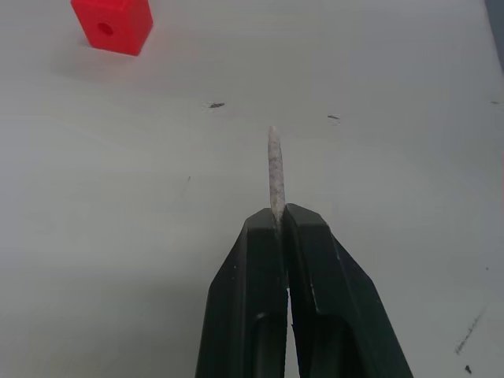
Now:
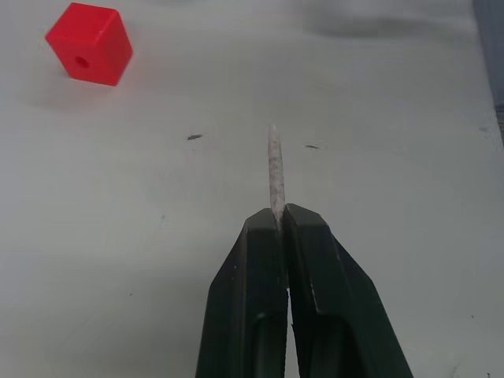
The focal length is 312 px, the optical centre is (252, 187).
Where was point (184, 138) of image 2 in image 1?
[206, 107]
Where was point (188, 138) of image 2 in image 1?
[210, 106]
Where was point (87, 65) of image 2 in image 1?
[110, 33]
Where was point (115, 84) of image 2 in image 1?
[136, 54]
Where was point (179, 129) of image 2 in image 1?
[201, 98]
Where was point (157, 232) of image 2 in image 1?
[181, 195]
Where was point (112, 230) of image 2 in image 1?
[136, 192]
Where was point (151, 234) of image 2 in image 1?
[176, 197]
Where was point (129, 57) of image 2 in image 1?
[150, 27]
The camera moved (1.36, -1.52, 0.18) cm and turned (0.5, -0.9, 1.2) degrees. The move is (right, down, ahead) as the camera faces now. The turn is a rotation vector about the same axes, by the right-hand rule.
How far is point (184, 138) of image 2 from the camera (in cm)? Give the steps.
Match in image 1: (206, 107)
Lens distortion: small
With the camera's turn undone = (206, 107) rotated by (-0.5, 0.9, -1.2) degrees = (209, 111)
Shift in y = 111 − 138 = -27 px
Pixels from centre = 111 − 187 = -76 px
Depth = (focal length × move down − pixels from centre × move ahead) / shift = (312 × (-1.52) − (-76) × 0.18) / (-27) = (-474.24 − (-13.68)) / (-27) = -460.56 / (-27) = 17.1 cm
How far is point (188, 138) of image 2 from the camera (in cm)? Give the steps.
Match in image 1: (210, 106)
Lens distortion: small
With the camera's turn undone = (210, 106) rotated by (-0.5, 0.9, -1.2) degrees = (213, 110)
Shift in y = 110 − 138 = -28 px
Pixels from centre = 110 − 187 = -77 px
Depth = (focal length × move down − pixels from centre × move ahead) / shift = (312 × (-1.52) − (-77) × 0.18) / (-28) = (-474.24 − (-13.86)) / (-28) = -460.38 / (-28) = 16.4 cm
